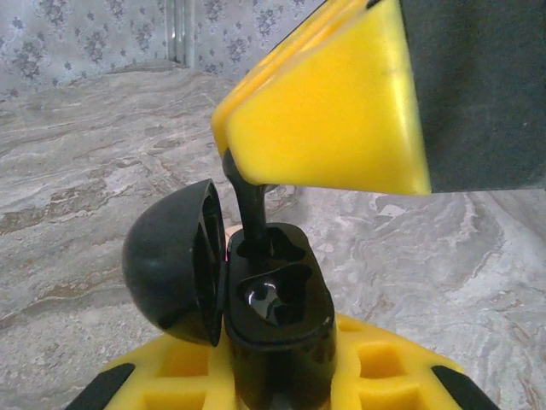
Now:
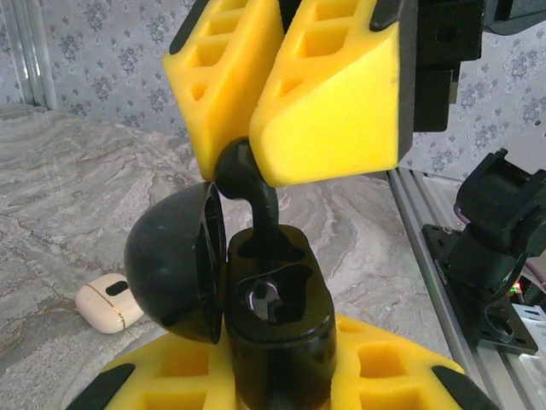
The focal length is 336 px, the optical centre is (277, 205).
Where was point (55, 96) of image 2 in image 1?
[193, 55]
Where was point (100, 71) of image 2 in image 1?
[237, 32]
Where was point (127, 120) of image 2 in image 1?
hidden
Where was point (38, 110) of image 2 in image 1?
[179, 67]
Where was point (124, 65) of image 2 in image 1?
[261, 27]
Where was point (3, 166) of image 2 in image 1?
[151, 112]
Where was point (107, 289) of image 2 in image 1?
hidden
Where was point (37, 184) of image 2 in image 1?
[178, 132]
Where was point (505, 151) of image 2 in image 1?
out of view
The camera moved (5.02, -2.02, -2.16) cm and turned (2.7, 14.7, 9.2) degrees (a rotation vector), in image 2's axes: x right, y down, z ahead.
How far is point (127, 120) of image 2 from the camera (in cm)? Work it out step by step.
In image 1: hidden, so can't triangulate
Depth ~ 69.9 cm
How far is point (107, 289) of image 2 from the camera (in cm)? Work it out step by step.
In image 1: hidden, so can't triangulate
Depth ~ 27.6 cm
